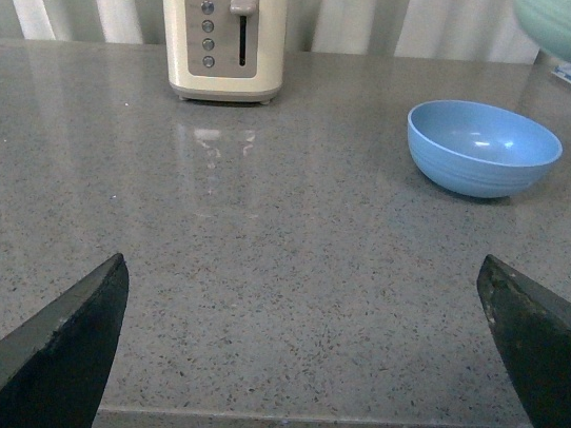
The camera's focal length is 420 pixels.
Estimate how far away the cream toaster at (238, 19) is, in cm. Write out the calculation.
True size ~ 14.2 cm
Edges: (164, 16), (285, 21)
Size in the image = sqrt((285 - 164)**2 + (21 - 16)**2) = 121 px
Depth = focal length * true size / size in the image = 420 * 14.2 / 121 = 49.3 cm
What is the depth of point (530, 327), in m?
0.083
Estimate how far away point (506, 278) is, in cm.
9.0
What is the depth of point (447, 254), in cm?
32.1
